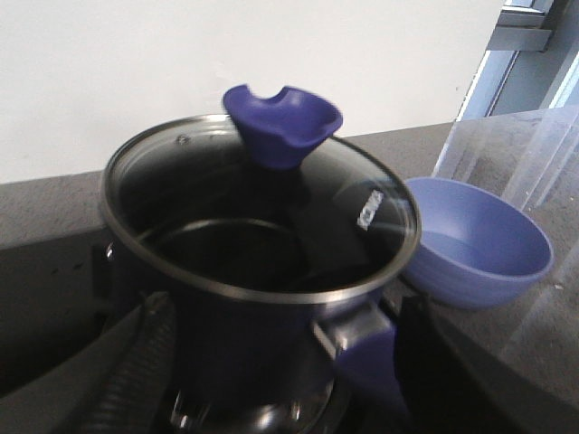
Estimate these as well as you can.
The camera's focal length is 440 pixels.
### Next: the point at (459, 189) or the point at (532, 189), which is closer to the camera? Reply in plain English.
Of the point at (459, 189) and the point at (532, 189), nearest the camera position is the point at (459, 189).

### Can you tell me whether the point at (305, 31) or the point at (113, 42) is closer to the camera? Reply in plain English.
Of the point at (305, 31) and the point at (113, 42), the camera is closer to the point at (113, 42).

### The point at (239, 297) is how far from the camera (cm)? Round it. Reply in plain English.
The distance between the lens and the point at (239, 297) is 18 cm.

